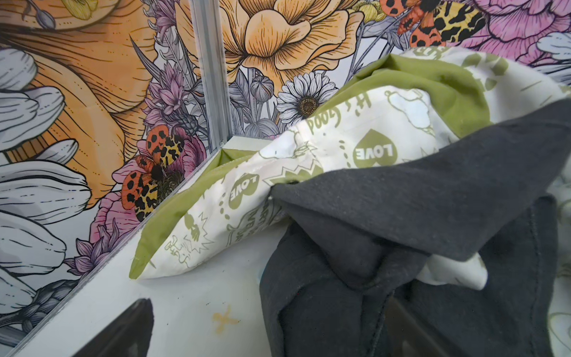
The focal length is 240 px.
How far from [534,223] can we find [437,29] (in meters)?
0.318

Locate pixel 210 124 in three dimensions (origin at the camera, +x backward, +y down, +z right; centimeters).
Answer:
(-51.2, -11.0, -16.5)

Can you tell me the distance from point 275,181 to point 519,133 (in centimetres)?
10.9

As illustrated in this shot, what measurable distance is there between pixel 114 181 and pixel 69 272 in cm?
11.2

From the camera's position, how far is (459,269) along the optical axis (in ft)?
0.425

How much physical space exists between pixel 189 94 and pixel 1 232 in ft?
1.025

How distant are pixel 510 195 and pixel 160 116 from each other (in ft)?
1.352

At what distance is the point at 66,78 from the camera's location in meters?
0.239

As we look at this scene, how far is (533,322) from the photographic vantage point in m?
0.154

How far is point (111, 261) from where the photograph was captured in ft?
0.831

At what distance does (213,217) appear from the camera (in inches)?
6.56

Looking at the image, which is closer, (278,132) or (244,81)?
(244,81)

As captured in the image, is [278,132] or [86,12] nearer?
[86,12]

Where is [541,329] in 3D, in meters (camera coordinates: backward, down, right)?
(-0.154, 0.084, 0.151)

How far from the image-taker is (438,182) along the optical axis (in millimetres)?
101

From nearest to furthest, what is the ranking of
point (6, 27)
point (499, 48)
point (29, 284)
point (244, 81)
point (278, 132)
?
1. point (6, 27)
2. point (29, 284)
3. point (499, 48)
4. point (244, 81)
5. point (278, 132)

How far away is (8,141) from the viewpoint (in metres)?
0.201

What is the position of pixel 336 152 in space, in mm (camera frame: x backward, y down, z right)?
(-154, -16, 31)

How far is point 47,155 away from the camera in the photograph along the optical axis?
9.15 inches

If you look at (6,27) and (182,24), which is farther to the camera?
(182,24)

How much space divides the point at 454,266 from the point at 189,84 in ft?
1.488

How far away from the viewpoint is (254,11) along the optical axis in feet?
1.388

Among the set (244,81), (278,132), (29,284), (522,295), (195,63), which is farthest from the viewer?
(278,132)
